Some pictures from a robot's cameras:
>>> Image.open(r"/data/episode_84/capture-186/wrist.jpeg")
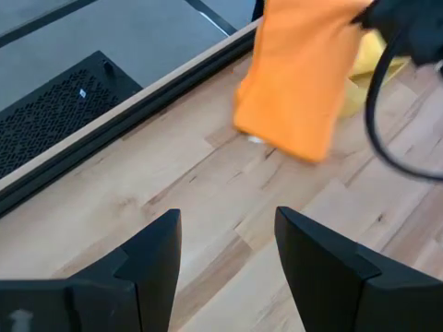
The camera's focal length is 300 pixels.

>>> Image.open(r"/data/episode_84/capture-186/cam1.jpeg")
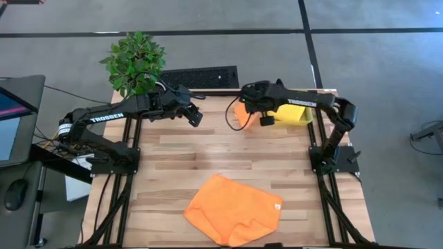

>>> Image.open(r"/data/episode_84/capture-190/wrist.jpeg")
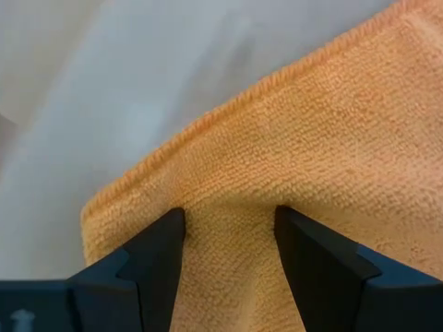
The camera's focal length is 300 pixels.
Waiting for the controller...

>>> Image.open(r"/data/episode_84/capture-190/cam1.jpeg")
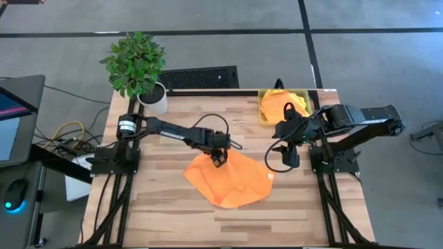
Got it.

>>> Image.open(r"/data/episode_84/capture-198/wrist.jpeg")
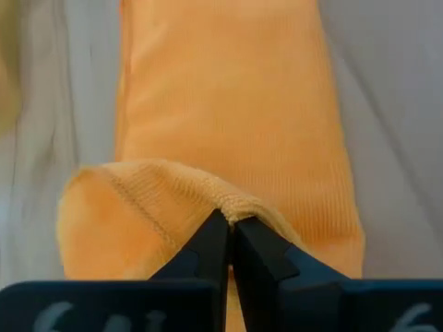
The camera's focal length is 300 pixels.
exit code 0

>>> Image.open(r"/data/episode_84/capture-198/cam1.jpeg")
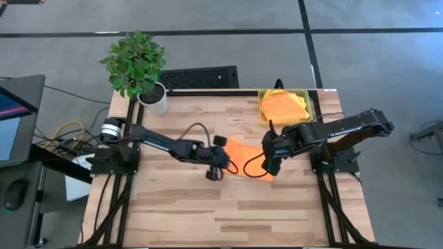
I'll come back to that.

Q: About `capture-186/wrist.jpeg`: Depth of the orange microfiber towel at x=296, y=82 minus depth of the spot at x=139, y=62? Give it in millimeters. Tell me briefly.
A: Roughly -1128mm.
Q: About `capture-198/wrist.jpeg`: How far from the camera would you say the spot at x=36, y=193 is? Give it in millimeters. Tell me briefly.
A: About 236mm.
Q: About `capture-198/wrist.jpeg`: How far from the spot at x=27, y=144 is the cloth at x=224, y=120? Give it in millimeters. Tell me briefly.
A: It's about 192mm.
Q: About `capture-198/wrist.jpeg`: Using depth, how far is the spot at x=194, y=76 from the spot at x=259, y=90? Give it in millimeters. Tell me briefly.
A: Looks like 47mm.
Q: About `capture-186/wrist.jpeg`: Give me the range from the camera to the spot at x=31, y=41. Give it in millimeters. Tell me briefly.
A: Approximately 1519mm.
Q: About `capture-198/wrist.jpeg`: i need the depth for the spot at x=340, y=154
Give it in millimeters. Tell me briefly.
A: Roughly 160mm from the viewpoint.
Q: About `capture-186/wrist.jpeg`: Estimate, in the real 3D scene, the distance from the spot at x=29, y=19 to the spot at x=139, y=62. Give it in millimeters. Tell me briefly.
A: Around 713mm, point to point.
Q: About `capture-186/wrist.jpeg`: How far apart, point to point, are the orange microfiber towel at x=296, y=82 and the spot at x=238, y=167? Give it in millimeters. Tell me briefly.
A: Close to 133mm.
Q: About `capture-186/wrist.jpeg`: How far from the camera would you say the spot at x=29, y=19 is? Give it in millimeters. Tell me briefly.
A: Approximately 1584mm.
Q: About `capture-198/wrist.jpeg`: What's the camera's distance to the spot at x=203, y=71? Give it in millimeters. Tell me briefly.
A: I'd say 199mm.
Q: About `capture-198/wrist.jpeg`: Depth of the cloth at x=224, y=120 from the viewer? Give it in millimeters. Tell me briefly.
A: 184mm.
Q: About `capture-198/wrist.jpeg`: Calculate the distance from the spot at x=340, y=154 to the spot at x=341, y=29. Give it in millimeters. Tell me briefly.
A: approx 78mm
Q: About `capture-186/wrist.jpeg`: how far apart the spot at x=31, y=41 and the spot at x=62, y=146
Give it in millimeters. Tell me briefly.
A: Approximately 1557mm.
